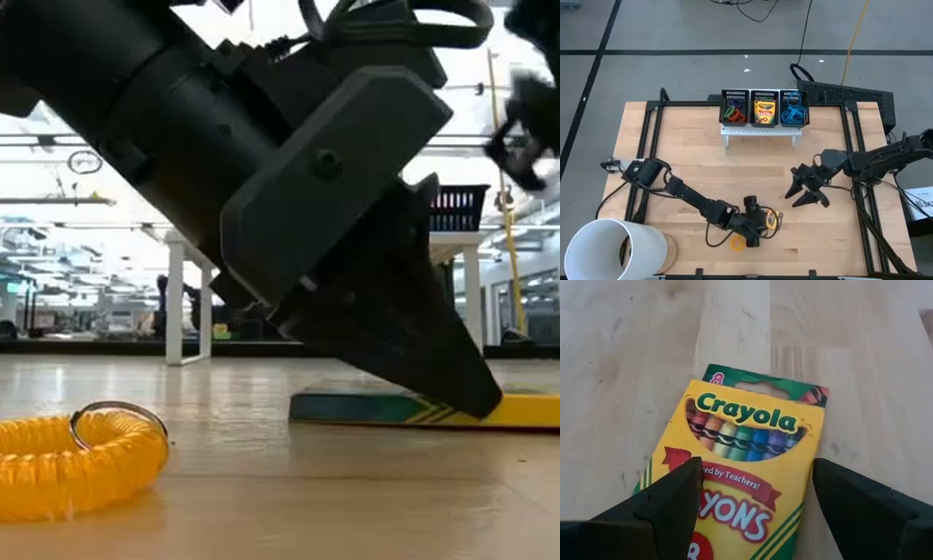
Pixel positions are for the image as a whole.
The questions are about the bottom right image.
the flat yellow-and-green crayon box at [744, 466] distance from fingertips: 9 mm
